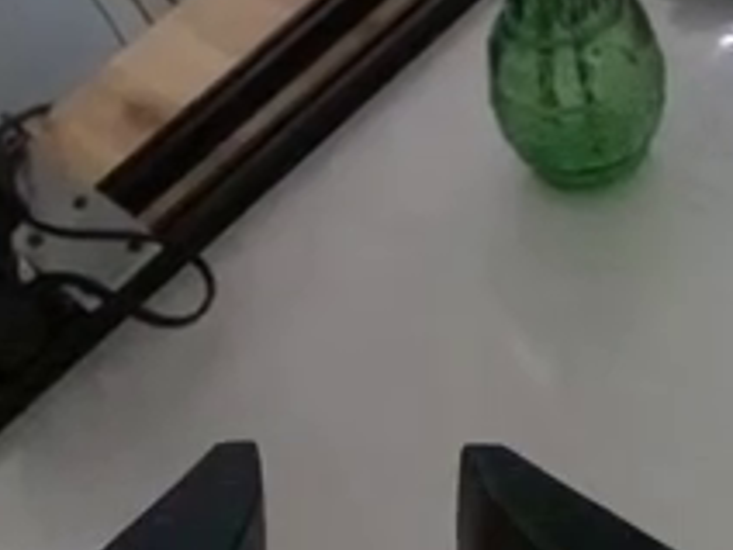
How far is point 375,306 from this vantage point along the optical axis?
0.509 m

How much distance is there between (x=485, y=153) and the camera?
0.551m

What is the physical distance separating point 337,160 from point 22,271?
16.8 centimetres

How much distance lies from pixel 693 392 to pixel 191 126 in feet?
0.988

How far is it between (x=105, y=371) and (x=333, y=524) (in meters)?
0.151

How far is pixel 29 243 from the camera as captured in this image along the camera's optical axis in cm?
57.2

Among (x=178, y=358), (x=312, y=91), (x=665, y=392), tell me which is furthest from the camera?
(x=312, y=91)

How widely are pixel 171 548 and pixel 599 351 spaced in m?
0.397

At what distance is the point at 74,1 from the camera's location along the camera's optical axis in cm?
235.8

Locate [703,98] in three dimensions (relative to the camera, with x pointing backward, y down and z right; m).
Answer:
(-0.534, -0.081, 0.153)

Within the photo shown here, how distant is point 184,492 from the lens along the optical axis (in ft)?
0.299

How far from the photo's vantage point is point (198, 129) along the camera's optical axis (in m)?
0.602

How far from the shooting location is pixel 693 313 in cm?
46.1

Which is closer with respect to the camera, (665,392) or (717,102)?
(665,392)

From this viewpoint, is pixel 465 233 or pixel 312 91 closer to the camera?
pixel 465 233

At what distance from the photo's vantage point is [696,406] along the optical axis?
1.421ft

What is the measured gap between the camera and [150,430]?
0.499 m

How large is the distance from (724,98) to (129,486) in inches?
12.55

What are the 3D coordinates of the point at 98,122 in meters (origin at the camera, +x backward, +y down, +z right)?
(-0.650, -0.089, -0.158)

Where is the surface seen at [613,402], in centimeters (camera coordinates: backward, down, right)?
(-44.4, 4.9, 9.4)

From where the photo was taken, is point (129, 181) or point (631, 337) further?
point (129, 181)

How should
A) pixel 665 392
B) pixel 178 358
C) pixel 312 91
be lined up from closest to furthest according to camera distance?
pixel 665 392
pixel 178 358
pixel 312 91

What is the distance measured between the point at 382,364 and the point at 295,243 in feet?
0.303
